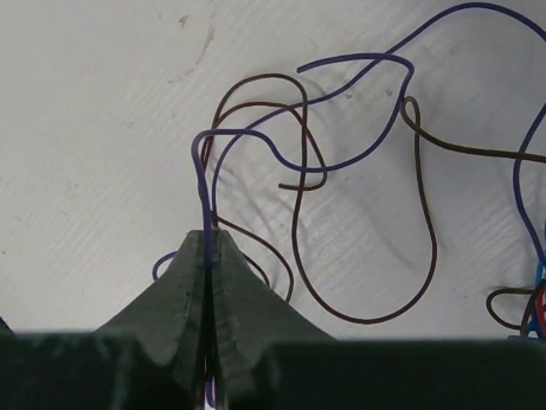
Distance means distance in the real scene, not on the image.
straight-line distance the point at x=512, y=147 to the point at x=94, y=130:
20.0cm
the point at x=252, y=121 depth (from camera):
23.8cm
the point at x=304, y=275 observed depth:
25.0cm
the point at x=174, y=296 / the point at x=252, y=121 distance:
15.8cm
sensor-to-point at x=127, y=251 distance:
28.0cm
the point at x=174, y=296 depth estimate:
9.1cm
